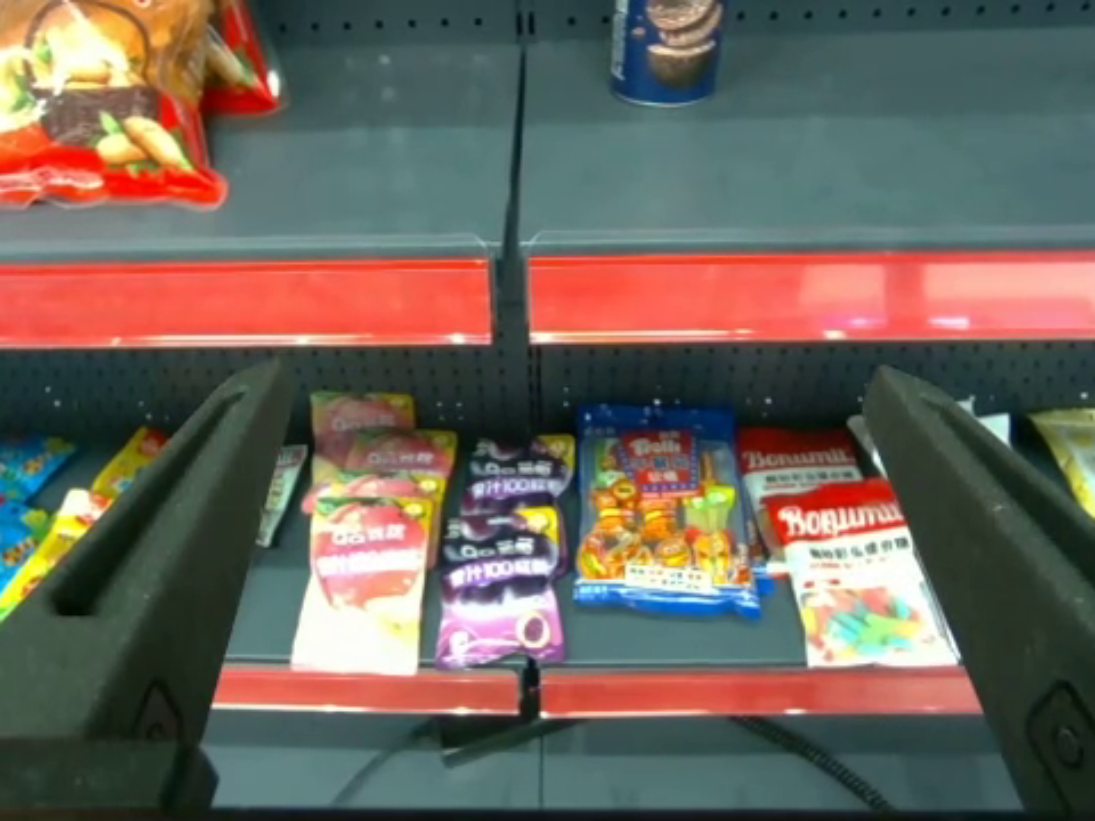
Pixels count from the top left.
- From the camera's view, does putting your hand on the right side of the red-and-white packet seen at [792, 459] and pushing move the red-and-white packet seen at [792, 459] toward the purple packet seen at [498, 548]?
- Yes
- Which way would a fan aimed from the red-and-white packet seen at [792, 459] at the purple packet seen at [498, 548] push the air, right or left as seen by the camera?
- Left
